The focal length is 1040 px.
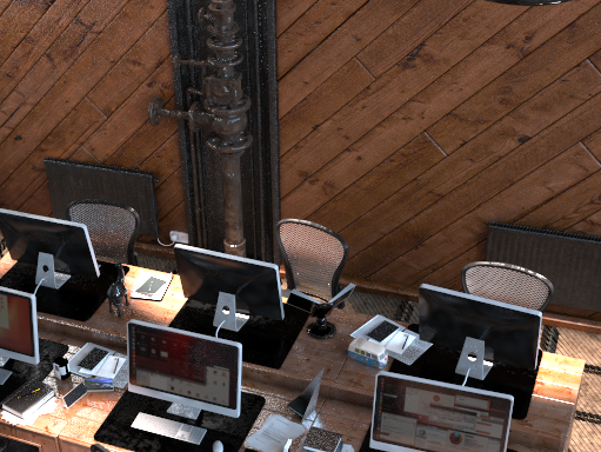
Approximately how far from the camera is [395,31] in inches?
286

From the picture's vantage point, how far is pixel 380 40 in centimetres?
734

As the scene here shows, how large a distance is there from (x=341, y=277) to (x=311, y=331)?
1.72 metres

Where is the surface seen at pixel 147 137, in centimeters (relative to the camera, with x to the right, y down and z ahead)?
(-123, -71, 836)

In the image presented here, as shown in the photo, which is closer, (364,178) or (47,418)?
(47,418)

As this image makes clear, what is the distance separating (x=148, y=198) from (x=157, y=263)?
1.95 feet

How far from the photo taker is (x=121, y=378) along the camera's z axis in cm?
641

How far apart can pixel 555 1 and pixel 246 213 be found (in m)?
5.64

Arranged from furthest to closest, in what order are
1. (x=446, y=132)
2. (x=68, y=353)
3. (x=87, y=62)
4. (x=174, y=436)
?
(x=87, y=62)
(x=446, y=132)
(x=68, y=353)
(x=174, y=436)

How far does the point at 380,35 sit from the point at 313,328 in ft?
6.86

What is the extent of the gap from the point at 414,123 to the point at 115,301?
2473mm

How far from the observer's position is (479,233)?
791 cm

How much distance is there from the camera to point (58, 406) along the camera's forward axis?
6.20 meters

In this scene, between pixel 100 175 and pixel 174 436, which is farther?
pixel 100 175

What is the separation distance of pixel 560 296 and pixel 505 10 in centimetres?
218

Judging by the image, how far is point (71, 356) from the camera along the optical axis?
6.61m

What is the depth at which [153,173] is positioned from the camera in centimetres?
847

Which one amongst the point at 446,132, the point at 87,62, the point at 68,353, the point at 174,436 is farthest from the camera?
the point at 87,62

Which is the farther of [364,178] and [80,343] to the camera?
[364,178]

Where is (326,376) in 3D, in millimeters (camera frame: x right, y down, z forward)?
(158, 926, 6444)

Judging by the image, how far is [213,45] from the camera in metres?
7.50

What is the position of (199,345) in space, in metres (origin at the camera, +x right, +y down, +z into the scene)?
(-0.58, 0.68, 5.90)

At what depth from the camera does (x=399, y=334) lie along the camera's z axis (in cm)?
677
